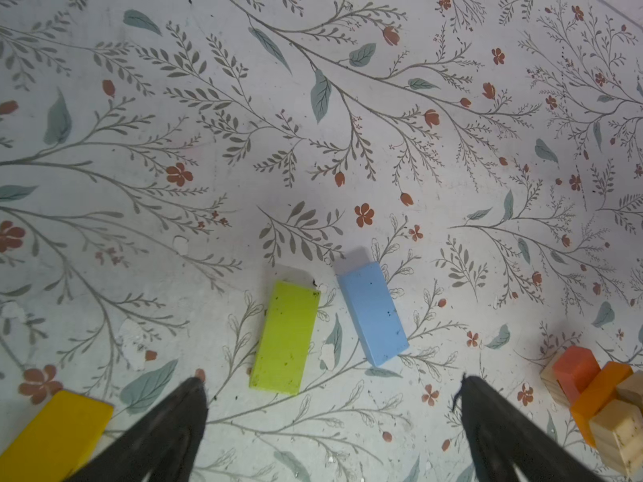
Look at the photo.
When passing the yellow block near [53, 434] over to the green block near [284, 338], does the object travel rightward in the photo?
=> yes
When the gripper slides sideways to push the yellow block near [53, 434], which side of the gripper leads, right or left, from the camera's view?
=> left
